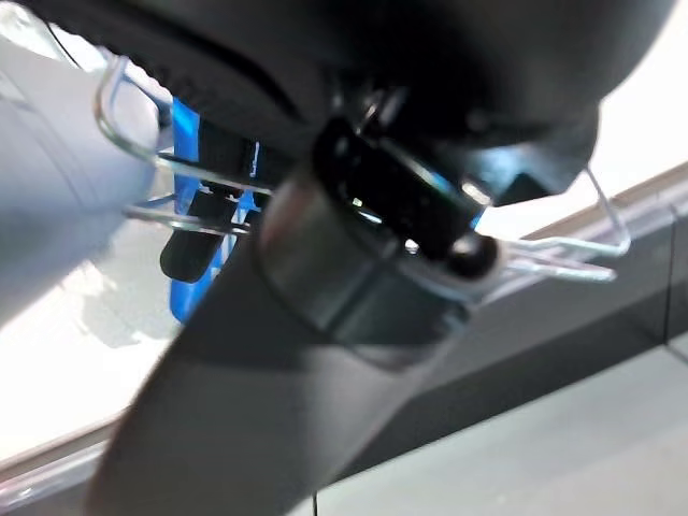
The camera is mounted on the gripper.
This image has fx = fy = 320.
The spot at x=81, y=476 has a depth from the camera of 53.8 centimeters.
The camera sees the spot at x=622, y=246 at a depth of 50.7 centimeters.
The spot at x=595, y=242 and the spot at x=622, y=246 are 4.9 centimeters apart.
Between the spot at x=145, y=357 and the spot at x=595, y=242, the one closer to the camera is the spot at x=595, y=242.
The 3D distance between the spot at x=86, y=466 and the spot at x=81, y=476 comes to 2.2 centimeters.
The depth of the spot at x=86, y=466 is 53.7 centimeters.
